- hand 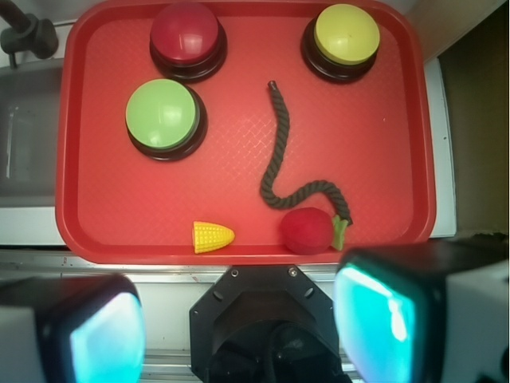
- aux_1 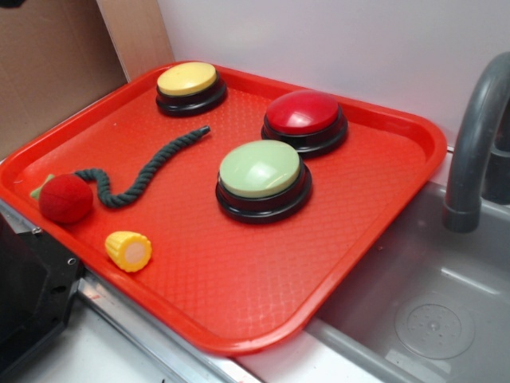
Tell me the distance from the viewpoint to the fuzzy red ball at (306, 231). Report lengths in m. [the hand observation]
~0.247 m.

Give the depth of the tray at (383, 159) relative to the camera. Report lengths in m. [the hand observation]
~0.291 m.

